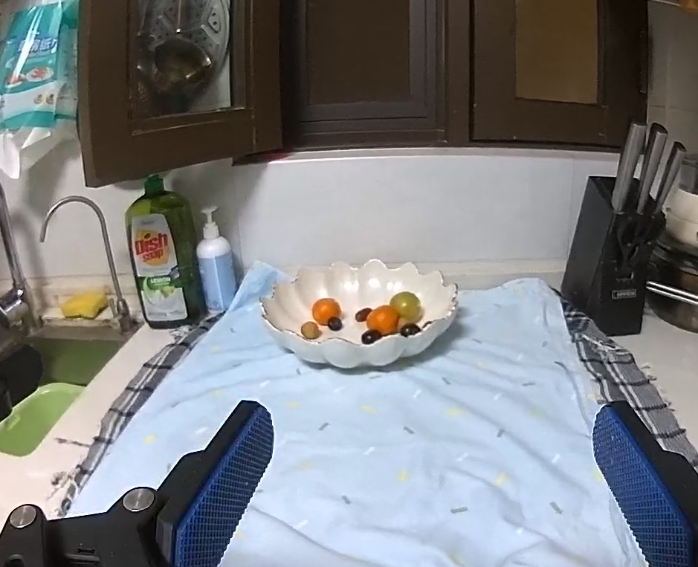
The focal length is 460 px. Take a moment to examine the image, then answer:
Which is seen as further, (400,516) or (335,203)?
(335,203)

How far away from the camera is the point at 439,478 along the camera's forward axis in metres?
0.40

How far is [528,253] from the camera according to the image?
0.77 metres

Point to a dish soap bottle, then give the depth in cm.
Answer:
(163, 253), 69.7 cm

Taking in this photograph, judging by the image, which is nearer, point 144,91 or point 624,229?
point 624,229

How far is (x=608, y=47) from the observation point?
26.28 inches

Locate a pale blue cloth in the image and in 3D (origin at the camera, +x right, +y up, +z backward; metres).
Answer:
(396, 454), at (0.043, -0.171, -0.436)

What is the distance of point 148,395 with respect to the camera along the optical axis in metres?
0.56

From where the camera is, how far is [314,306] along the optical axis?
0.71 metres

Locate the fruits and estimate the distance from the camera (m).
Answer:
(384, 319), 0.642 m

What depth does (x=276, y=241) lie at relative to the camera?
798 millimetres

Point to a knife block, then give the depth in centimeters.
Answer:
[615,253], 56.6 centimeters

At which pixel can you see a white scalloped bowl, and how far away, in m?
(351, 349), 0.537 m

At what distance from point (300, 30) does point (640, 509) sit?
912 mm

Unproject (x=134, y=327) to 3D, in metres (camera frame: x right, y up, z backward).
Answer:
(-0.399, -0.080, -0.781)

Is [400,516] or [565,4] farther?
[565,4]

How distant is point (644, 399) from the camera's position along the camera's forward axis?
0.45 metres

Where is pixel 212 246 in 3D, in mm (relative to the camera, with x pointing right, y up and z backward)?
(-229, 60, -737)

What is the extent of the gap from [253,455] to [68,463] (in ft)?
1.55

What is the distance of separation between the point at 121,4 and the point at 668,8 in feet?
2.94

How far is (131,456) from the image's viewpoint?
440 mm

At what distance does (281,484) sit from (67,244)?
733 mm
